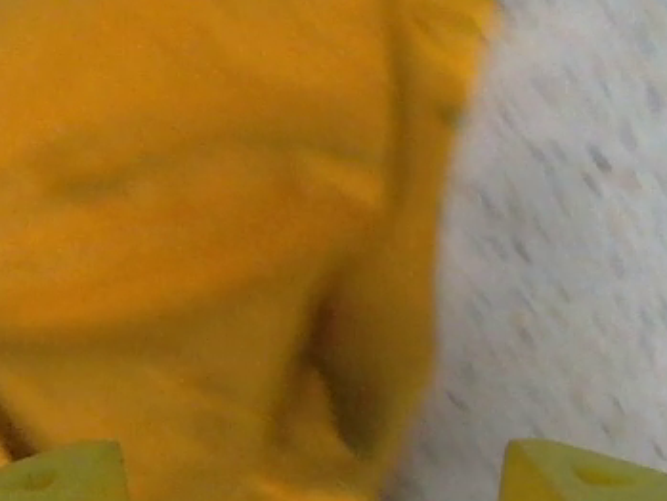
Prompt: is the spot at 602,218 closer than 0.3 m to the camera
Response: Yes

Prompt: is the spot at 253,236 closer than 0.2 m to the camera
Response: Yes

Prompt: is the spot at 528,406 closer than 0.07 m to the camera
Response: No

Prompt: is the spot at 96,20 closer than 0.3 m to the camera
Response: Yes

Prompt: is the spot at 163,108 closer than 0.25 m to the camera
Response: Yes

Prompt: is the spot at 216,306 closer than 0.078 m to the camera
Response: No

